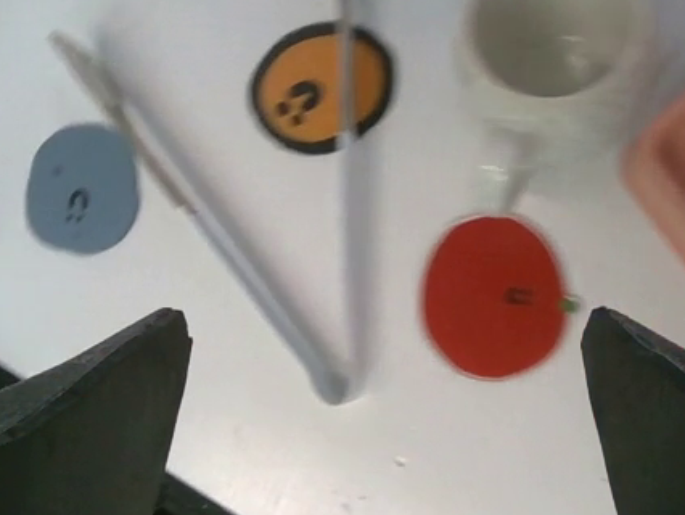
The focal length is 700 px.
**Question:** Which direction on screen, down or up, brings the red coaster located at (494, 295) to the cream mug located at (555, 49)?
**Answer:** up

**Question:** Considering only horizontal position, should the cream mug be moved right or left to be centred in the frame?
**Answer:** left

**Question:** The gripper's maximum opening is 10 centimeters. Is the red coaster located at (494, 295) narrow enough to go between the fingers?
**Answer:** yep

